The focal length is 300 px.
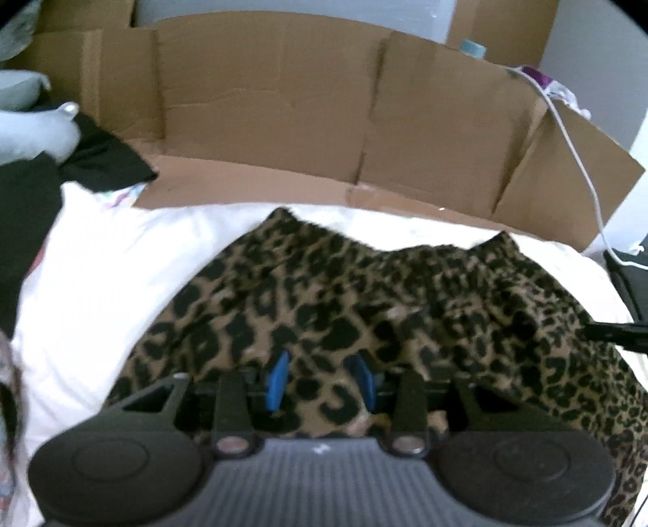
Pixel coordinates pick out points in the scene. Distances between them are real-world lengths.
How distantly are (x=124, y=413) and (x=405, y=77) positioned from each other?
0.38 metres

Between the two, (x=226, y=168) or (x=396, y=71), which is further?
(x=226, y=168)

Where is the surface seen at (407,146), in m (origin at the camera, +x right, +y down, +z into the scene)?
(0.109, -0.169, 0.343)

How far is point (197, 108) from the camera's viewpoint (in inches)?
14.03

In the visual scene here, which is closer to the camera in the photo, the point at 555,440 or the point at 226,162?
the point at 555,440

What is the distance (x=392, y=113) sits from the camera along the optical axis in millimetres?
318

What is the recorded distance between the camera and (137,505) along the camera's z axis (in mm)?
34

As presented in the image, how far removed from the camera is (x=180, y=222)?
0.822 ft

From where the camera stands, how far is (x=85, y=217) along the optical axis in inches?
8.25

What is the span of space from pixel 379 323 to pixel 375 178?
24.1 cm

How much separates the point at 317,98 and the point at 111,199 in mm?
263

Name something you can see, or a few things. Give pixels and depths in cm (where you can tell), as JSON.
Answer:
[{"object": "white cable", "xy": [576, 157]}, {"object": "cardboard wall", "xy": [263, 101], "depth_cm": 33.9}, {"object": "white sheet", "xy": [101, 283], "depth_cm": 19.4}]

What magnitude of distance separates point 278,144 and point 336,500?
1.339ft

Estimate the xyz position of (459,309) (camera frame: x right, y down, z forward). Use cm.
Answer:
(11.6, 2.3, 23.3)

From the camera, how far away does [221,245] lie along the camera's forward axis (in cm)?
24.0

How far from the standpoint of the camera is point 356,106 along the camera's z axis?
1.058 ft

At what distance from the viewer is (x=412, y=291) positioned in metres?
0.24

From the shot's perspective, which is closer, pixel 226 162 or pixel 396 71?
pixel 396 71
